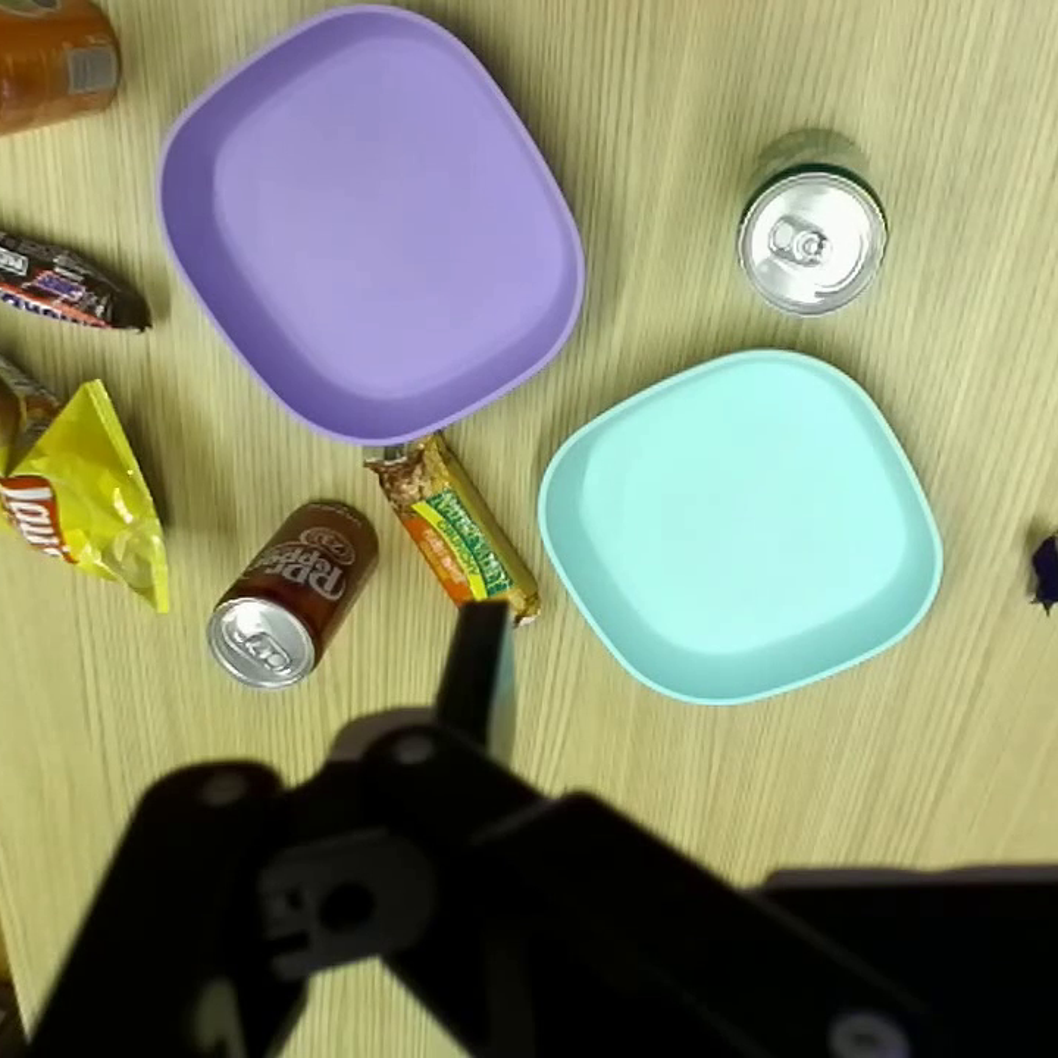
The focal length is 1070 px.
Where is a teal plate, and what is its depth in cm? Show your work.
Position in the image: (738, 526)
Edge pixels: (582, 611), (902, 451)
Span in the image = √((902 - 582)² + (611 - 451)²) = 358 px
Real span ≈ 18.6 cm
Distance from the camera = focal length × real span / span in the image = 1070 × 18.6 / 358 = 55.6 cm
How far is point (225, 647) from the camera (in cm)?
52.5
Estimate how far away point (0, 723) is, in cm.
70.9
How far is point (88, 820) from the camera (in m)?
0.739
